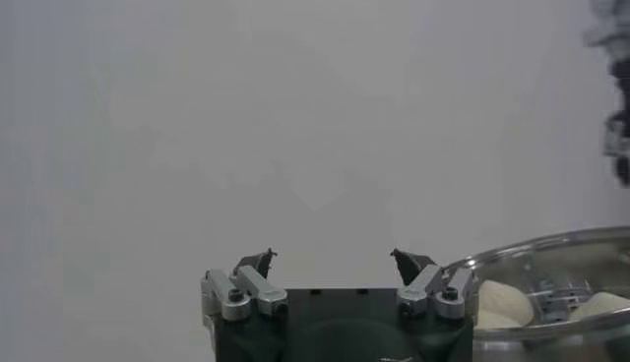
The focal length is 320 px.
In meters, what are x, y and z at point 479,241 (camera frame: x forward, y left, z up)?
(0.675, -0.342, -0.124)

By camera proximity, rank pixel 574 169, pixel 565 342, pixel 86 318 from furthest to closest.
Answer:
pixel 574 169 > pixel 86 318 > pixel 565 342

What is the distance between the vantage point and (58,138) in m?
0.641

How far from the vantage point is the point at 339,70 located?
702 mm

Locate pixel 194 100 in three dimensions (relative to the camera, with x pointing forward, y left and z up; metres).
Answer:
(0.670, 0.254, 0.169)

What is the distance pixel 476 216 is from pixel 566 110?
1.116 ft

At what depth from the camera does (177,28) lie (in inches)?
26.82

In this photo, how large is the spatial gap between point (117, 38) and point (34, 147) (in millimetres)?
273

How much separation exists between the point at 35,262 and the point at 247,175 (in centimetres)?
43.8

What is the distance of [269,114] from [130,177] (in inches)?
12.06

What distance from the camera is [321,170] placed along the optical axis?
26.52 inches

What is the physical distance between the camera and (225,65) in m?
0.682

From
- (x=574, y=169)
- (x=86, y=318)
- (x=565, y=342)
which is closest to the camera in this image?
(x=565, y=342)

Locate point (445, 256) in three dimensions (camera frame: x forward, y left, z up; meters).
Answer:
(0.665, -0.265, -0.152)

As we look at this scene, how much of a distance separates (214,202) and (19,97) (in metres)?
0.440

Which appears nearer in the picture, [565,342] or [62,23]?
[565,342]

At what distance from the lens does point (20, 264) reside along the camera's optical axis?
0.618 metres

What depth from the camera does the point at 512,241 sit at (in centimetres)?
68.0

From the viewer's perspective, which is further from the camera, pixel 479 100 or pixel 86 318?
pixel 479 100

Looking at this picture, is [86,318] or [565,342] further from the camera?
[86,318]

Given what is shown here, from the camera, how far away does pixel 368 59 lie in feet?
2.332

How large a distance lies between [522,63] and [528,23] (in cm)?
10.5

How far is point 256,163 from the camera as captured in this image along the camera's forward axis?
0.666 metres
